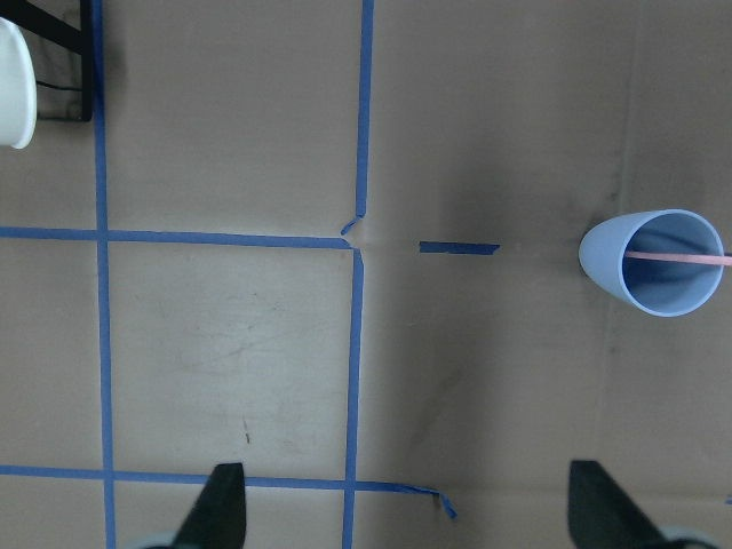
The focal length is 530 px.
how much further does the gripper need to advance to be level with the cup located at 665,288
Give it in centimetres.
27.8 cm.
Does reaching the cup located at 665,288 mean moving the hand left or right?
Right.
